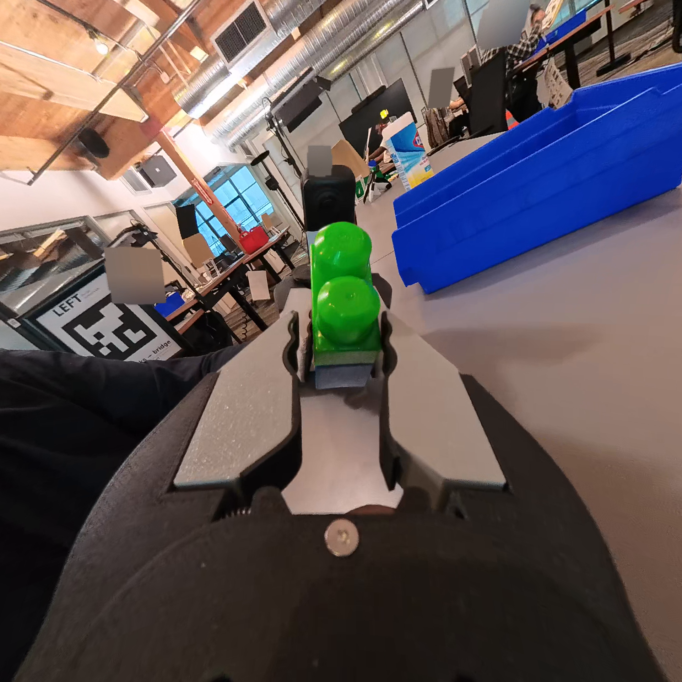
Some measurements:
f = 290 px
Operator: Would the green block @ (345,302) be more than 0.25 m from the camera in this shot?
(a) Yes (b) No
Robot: b
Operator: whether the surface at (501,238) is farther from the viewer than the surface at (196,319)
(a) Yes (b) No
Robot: b
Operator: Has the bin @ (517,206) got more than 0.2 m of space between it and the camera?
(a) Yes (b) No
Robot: a
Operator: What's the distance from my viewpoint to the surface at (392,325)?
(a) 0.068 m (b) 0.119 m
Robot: b
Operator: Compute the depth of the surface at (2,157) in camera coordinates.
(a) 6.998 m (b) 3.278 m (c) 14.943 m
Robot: b
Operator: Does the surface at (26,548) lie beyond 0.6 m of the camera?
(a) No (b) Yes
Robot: a
